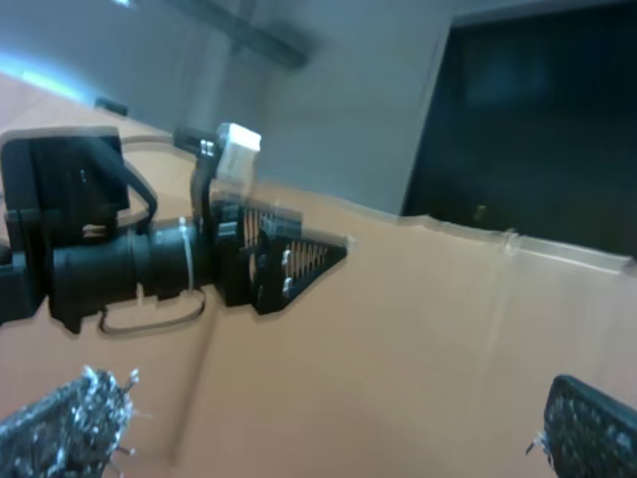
[INFO] pixel [629, 33]/the mount near [117, 252] closer to camera: mount near [117, 252]
[INFO] pixel [240, 67]/pixel [364, 298] closer to camera: pixel [364, 298]
[INFO] pixel [555, 150] distance from viewpoint (metres): 2.31
[INFO] greater camera distance (pixel [421, 153], pixel [89, 306]): pixel [421, 153]
[INFO] pixel [421, 126] range from camera (metres): 2.95
